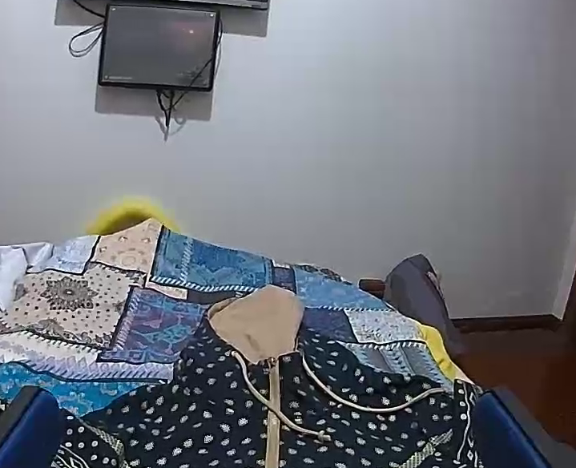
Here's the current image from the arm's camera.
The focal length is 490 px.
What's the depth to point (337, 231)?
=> approx. 1.993 metres
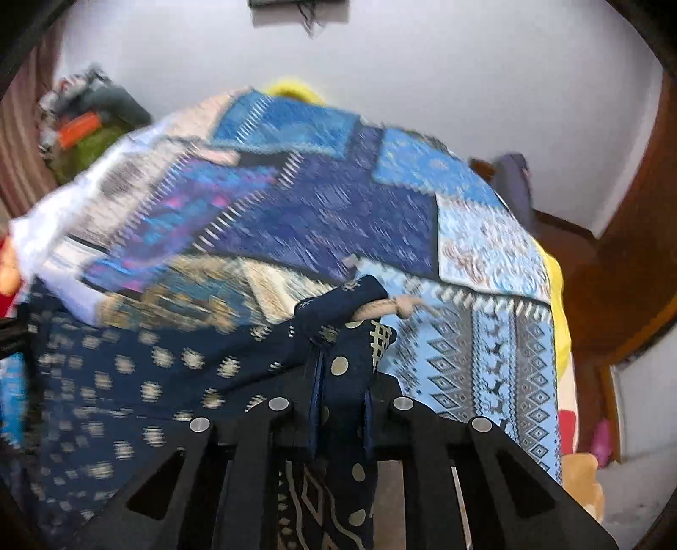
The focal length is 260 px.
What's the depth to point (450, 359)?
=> approx. 0.164 metres
